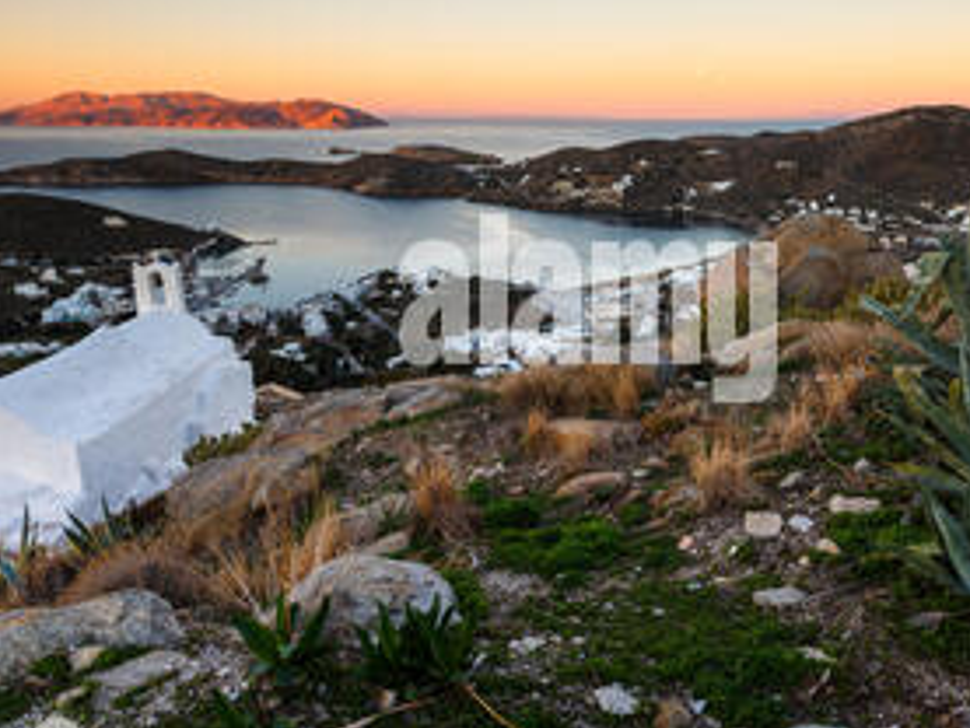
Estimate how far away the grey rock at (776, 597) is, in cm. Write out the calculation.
Opposite edges: (752, 600), (806, 596)
True size ≈ 20.7 cm
Apparent size = √((806 − 752)² + (600 − 596)²) = 54 px
Focal length ≈ 720 px
Depth = focal length × true size ÷ apparent size = 720 × 20.7 ÷ 54 = 276.0 cm
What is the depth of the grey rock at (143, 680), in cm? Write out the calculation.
Opposite edges: (93, 702), (190, 657)
True size ≈ 35.5 cm
Apparent size = √((190 − 93)² + (702 − 657)²) = 107 px
Depth = focal length × true size ÷ apparent size = 720 × 35.5 ÷ 107 = 238.9 cm
